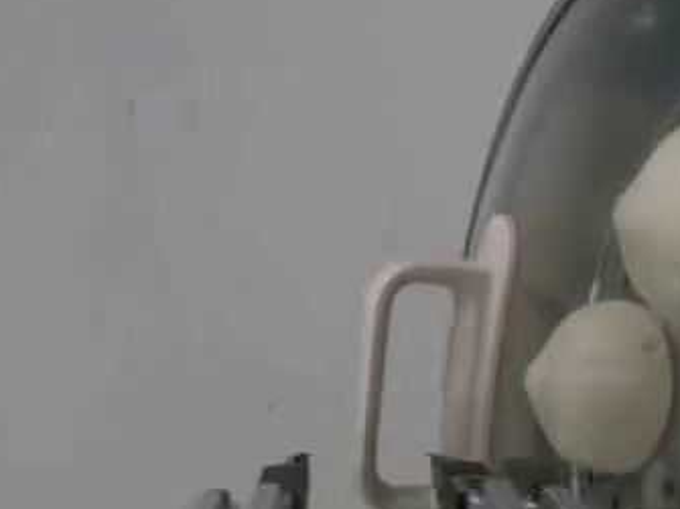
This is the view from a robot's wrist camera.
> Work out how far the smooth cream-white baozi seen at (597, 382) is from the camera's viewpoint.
27.8 cm
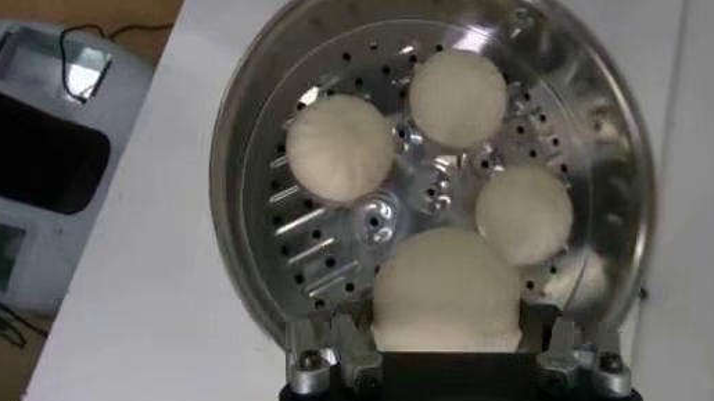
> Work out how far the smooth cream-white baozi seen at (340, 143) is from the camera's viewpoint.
30.9 cm
